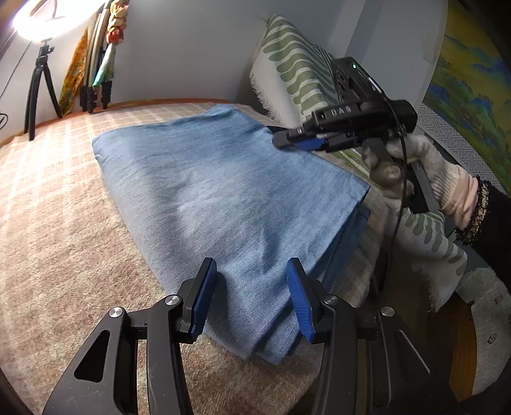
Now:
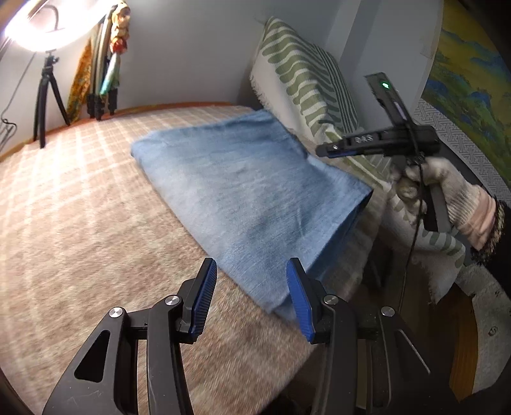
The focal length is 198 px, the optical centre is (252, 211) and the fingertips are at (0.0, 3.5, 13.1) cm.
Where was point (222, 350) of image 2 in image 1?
[210, 379]
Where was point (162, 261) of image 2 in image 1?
[141, 270]
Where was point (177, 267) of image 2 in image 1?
[158, 278]
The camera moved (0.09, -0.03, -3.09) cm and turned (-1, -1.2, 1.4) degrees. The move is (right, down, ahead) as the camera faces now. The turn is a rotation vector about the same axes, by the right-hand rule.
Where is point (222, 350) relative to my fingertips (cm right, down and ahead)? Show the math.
Same point in image 1: (210, 379)
Lens distortion: too large to triangulate
Depth ≈ 12.2 cm
Right of the camera ≈ -2.3 cm
Down from the camera ≈ 10.6 cm
From the fingertips = (right, down, depth) − fingertips = (-2.3, 10.6, 12.2) − (0.0, 3.5, 13.1) = (-2.3, 7.1, -0.9) cm
Between the fingers? no
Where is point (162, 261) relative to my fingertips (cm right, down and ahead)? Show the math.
Same point in image 1: (141, 270)
Lens distortion: too large to triangulate
Depth ≈ 16.4 cm
Right of the camera ≈ -8.3 cm
Down from the camera ≈ 4.6 cm
From the fingertips = (right, down, depth) − fingertips = (-8.3, 4.6, 16.4) − (0.0, 3.5, 13.1) = (-8.3, 1.1, 3.3) cm
Between the fingers? no
